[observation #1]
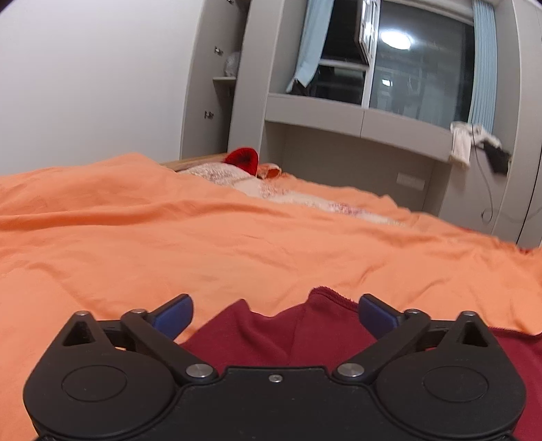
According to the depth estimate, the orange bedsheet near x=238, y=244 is 0.43 meters from the camera.
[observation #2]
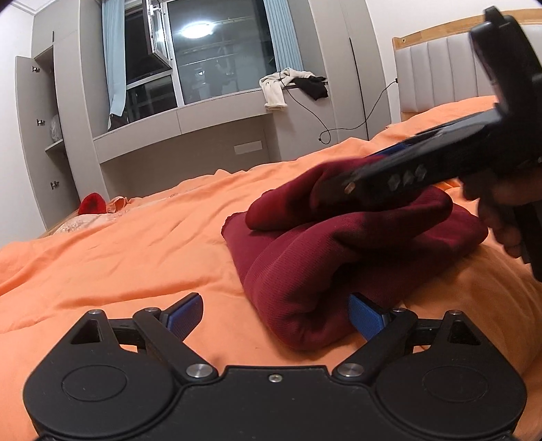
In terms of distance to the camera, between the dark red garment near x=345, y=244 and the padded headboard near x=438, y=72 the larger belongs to the padded headboard.
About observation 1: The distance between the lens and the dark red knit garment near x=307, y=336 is 0.22 meters.
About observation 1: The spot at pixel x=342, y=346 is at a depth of 0.21 meters.
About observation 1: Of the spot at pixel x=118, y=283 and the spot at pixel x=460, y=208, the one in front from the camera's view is the spot at pixel x=118, y=283.
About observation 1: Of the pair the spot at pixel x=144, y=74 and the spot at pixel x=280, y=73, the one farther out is the spot at pixel x=280, y=73.
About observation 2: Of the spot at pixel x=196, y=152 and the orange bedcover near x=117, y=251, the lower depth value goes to the orange bedcover near x=117, y=251.
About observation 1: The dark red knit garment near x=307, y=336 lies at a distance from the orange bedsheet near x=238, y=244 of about 0.24 meters.
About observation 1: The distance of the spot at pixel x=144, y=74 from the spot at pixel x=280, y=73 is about 1.09 meters.
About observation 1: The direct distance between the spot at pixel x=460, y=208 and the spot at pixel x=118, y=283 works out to 1.95 meters.
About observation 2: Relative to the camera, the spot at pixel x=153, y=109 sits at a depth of 2.33 meters.
